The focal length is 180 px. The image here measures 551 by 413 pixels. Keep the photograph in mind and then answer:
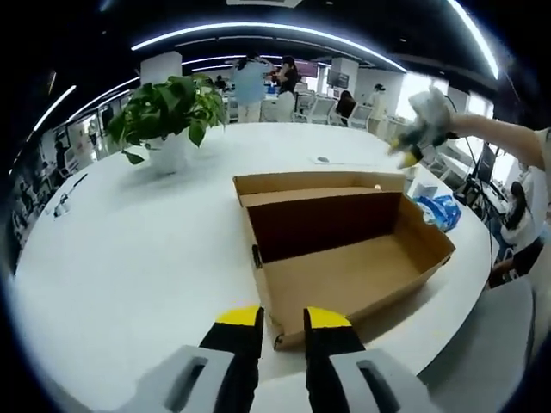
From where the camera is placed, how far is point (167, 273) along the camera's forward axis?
231mm

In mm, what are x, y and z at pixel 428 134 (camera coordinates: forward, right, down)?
(244, 289, -179)

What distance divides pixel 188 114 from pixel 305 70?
3.190 metres

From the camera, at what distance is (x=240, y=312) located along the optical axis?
9.4 centimetres

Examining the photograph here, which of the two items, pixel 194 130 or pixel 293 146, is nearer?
pixel 194 130

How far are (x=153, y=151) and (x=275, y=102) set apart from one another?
275.5 cm

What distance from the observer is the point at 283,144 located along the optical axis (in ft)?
2.136

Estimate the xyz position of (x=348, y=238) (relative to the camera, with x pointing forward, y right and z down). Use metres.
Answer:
(0.311, 0.115, 0.027)

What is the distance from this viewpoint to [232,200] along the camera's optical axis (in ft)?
1.221

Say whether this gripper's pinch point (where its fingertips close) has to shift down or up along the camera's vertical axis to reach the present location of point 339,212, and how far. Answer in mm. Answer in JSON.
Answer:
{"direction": "up", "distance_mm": 69}

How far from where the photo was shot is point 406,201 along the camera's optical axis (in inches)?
11.05

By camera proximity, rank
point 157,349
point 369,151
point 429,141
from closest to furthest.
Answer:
point 157,349
point 429,141
point 369,151

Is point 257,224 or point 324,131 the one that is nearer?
point 257,224

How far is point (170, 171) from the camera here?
0.451m

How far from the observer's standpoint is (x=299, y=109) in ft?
7.689

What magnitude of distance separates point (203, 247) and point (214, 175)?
9.76 inches

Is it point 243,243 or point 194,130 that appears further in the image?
point 194,130

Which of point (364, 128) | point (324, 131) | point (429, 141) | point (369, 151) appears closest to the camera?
point (429, 141)

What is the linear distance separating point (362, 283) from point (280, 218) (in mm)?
156

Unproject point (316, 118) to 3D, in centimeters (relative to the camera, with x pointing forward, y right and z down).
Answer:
(237.5, 48.6, -159.3)

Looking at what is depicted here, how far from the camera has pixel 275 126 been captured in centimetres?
86.7

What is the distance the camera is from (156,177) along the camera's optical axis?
1.435 feet

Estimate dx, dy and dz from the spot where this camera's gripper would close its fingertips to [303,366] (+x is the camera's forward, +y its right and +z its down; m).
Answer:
(0.037, 0.025, 0.113)

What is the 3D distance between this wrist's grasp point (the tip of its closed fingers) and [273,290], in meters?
0.113

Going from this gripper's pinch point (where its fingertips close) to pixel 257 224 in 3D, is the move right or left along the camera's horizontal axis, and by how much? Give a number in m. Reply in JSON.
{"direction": "left", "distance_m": 0.031}

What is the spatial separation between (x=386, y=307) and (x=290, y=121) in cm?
288.7

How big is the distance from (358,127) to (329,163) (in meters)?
2.787
